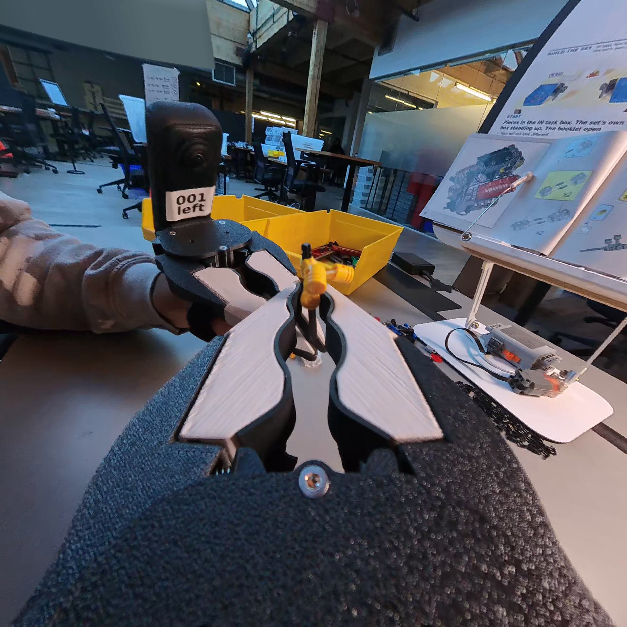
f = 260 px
Q: Are the camera and the spot at [372, 342] less than 6 centimetres apart? Answer yes or no.
A: No
Q: What's the z-distance of the open instruction booklet seen at [529, 190] from the camera?
A: Seen from the camera, the open instruction booklet seen at [529, 190] lies at a depth of 31.2 centimetres.
Q: Could you check if the spot at [43, 510] is closer to the camera than 7 centimetres? Answer yes or no.
A: No
Q: What's the camera-distance offset of the spot at [53, 155] beyond the spot at [149, 381]?
A: The range offset of the spot at [53, 155] beyond the spot at [149, 381] is 416.1 centimetres.
Q: How far would I have to move to get from the spot at [372, 342] to the open instruction booklet seen at [529, 190] in a straight line?
A: A string stretched from the spot at [372, 342] to the open instruction booklet seen at [529, 190] would measure 35.7 centimetres.
Q: Check which of the spot at [506, 71] and the spot at [615, 406] is farther from the camera.
A: As for the spot at [506, 71] and the spot at [615, 406], the farther away is the spot at [506, 71].
Q: What's the camera depth reading for the spot at [380, 406]?
A: The distance from the camera to the spot at [380, 406] comes out to 7.1 centimetres.
Q: Roughly how far is the spot at [43, 510] from the spot at [149, 381] in the actual scene?
A: The direct distance between the spot at [43, 510] and the spot at [149, 381] works out to 11.6 centimetres.
